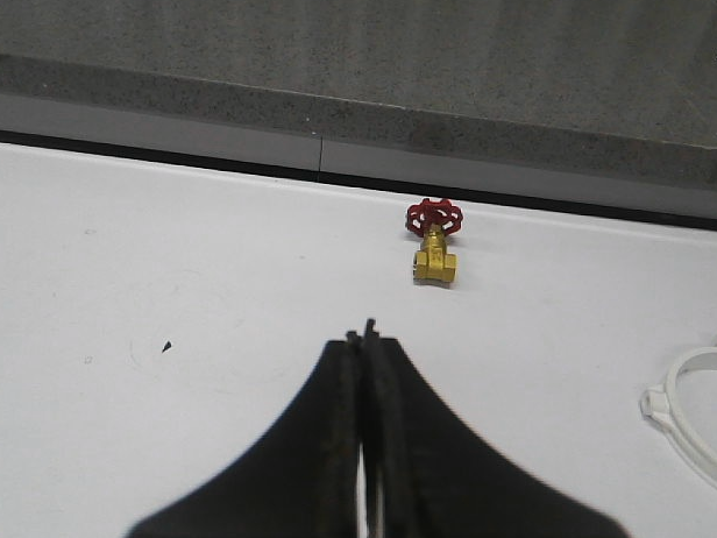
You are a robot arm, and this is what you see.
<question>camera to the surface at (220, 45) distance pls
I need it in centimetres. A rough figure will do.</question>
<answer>58</answer>
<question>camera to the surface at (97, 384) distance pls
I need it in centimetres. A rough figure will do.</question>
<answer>39</answer>
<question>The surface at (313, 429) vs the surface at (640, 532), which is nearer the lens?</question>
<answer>surface at (313, 429)</answer>
